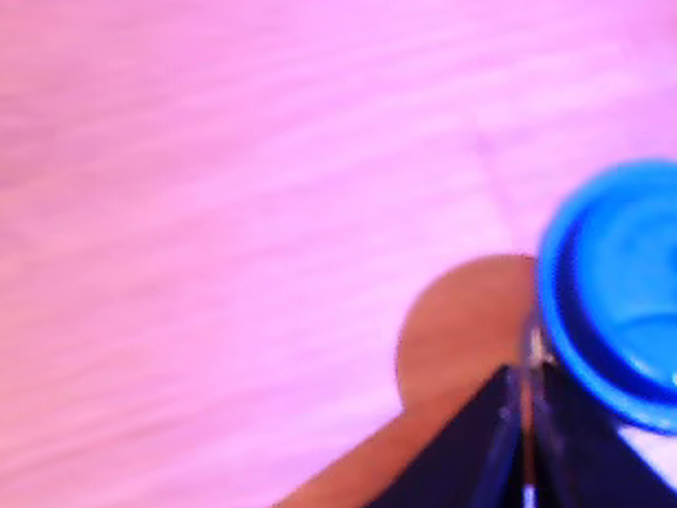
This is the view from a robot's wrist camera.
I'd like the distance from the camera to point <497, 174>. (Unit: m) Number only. 0.176
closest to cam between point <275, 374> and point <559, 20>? point <275, 374>
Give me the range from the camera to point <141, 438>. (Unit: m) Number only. 0.158
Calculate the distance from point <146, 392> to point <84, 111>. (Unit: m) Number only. 0.050
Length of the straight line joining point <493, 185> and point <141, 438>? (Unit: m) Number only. 0.071
